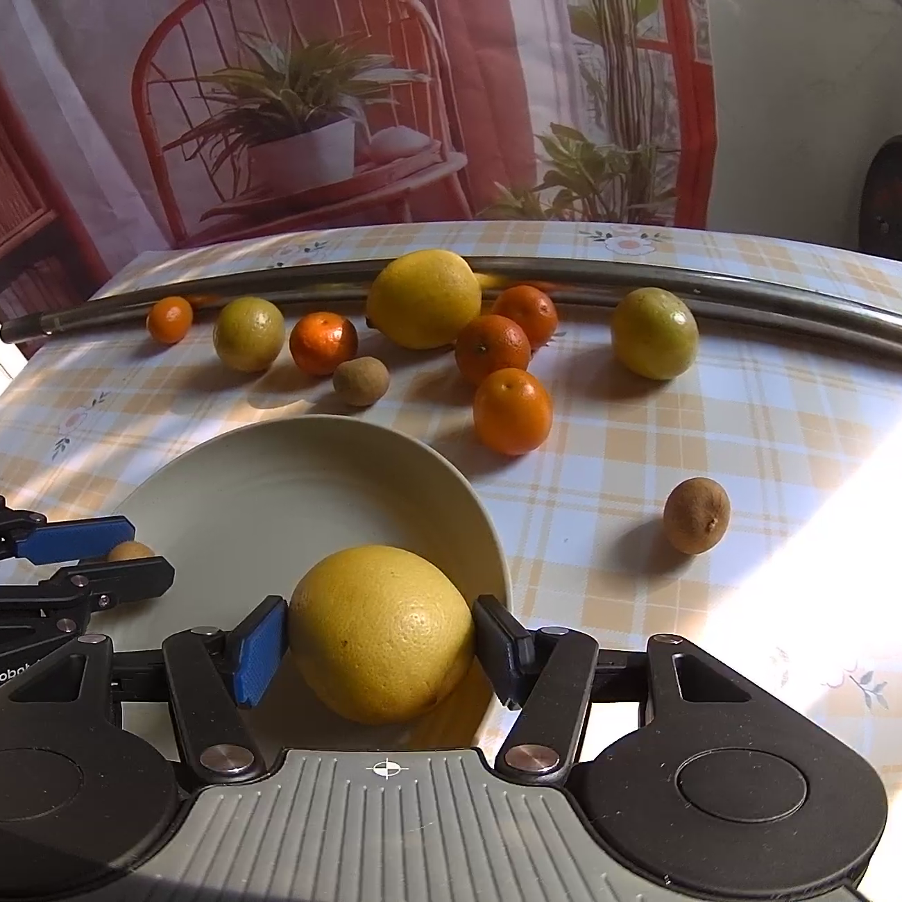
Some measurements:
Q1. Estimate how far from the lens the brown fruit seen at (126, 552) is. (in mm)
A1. 208

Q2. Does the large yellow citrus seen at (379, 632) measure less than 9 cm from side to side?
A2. Yes

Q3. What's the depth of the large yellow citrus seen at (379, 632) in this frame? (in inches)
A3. 4.6

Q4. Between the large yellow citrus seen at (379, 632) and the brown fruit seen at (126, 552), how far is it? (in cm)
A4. 14.4

